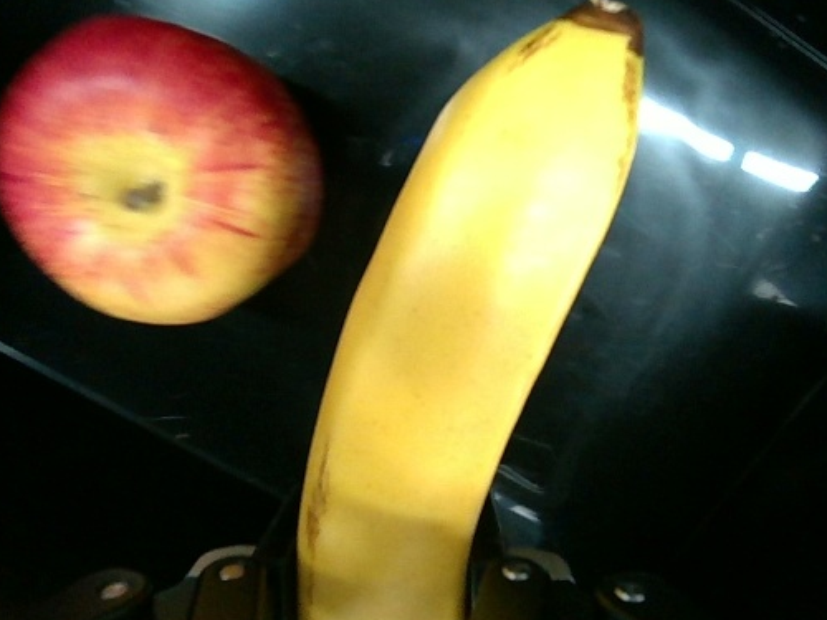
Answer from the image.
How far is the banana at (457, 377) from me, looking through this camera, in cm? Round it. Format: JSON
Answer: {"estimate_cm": 11}
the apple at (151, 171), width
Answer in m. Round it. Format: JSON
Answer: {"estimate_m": 0.07}
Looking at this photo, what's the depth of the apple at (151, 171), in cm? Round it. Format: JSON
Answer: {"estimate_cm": 14}
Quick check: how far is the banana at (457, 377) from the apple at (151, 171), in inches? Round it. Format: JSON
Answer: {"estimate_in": 3}
